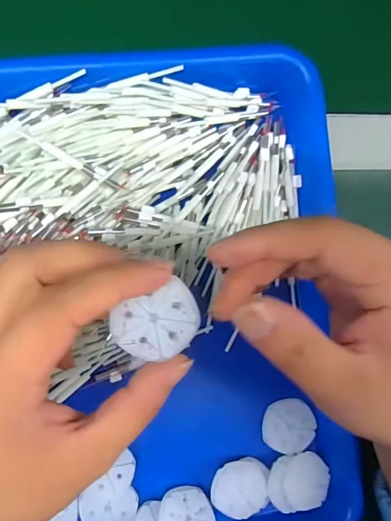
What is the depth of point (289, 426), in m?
0.28
